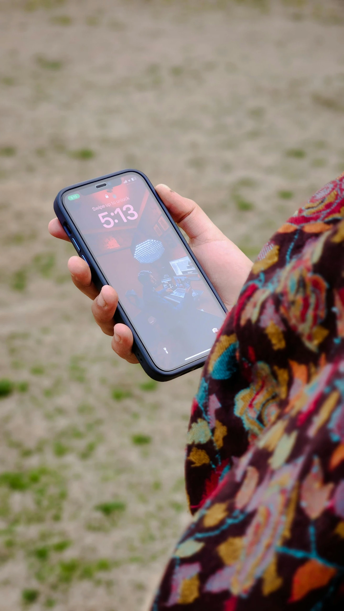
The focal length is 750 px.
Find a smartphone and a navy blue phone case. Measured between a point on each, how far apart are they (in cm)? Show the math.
Smartphone: pixel (143, 269), depth ≈ 49.7 cm
Navy blue phone case: pixel (101, 279), depth ≈ 48.8 cm
Difference in the image plane ≈ 2.8 cm
Depth difference = 49.7 - 48.8 = 0.9 cm
Straight-line distance = sqrt(difference in the image plane^2 + depth difference^2) = sqrt(2.8^2 + 0.9^2) = 2.9 cm
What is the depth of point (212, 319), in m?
0.49
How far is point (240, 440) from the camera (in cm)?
34.6
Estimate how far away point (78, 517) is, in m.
0.66
